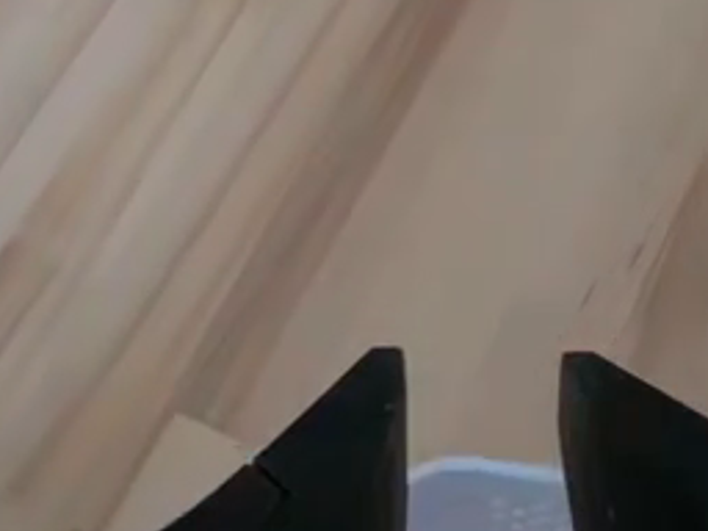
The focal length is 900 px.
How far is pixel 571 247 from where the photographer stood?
318 millimetres

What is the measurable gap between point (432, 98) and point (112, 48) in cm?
14.0

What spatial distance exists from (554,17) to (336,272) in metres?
0.14

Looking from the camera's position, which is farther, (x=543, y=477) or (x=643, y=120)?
(x=643, y=120)

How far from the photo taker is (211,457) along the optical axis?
1.004 ft

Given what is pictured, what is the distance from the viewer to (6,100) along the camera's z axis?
0.38 meters

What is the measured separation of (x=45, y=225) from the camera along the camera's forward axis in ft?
1.16

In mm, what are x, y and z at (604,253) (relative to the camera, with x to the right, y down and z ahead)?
(90, -5, 316)

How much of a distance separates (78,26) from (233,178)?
0.11 metres

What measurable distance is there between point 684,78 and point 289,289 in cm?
17.2

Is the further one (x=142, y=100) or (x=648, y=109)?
(x=142, y=100)

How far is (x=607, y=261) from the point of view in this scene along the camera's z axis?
1.031 feet

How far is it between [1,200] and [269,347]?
0.13 m

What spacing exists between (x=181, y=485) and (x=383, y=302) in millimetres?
92

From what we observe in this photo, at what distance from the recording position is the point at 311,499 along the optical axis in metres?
0.07

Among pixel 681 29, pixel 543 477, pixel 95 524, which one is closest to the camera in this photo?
pixel 543 477

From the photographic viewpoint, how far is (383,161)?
0.34 metres

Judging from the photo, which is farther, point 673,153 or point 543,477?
point 673,153

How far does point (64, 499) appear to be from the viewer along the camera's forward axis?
0.31 metres

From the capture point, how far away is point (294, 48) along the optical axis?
1.216ft

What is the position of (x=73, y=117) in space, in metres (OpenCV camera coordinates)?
(-0.114, -0.061, 0.372)

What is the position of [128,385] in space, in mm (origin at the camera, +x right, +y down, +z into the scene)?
(-79, 42, 321)

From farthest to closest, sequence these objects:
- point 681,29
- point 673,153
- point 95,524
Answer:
point 681,29 > point 673,153 > point 95,524
